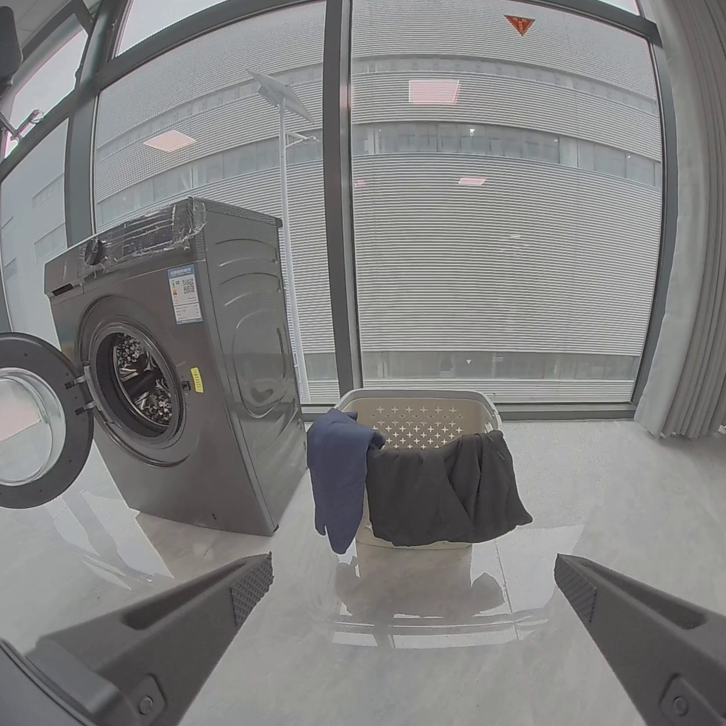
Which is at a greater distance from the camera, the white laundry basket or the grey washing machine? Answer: white laundry basket
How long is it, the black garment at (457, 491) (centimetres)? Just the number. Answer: 30.7
